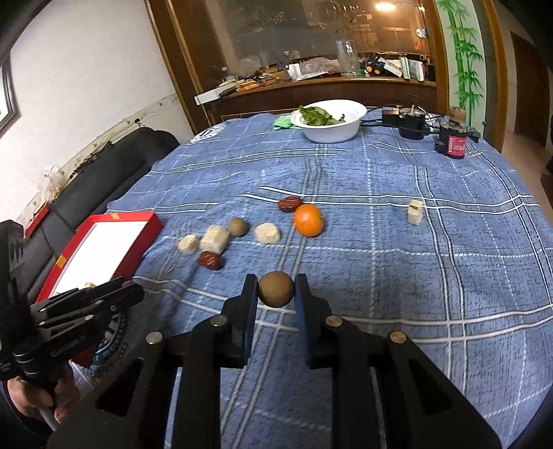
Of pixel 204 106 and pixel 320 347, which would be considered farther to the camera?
pixel 204 106

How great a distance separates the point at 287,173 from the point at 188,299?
0.643ft

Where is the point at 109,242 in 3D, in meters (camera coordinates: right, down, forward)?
(-0.290, 0.025, 0.293)

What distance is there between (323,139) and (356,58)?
1.605 feet

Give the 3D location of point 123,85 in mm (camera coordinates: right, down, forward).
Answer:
(-999, -944, 902)

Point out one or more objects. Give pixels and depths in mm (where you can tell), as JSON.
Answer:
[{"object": "red-labelled jar", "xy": [453, 143]}, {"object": "round brown fruit", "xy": [275, 289], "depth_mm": 103}, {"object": "dark sofa", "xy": [104, 180], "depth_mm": 868}, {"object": "small pale cube", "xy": [415, 212], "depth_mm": 168}]

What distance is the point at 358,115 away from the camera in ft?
1.027

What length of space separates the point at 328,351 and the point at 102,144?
150.7 cm

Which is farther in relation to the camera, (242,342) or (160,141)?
(160,141)

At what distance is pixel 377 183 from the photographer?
23.8 cm

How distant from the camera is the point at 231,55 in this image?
2.929ft

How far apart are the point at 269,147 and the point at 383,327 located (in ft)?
1.161

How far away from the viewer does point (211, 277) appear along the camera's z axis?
19.8 cm

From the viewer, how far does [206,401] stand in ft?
0.132

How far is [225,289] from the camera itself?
0.606 feet

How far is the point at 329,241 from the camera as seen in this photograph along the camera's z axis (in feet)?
0.640

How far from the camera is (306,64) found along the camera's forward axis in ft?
2.347

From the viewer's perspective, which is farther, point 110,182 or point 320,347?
point 110,182
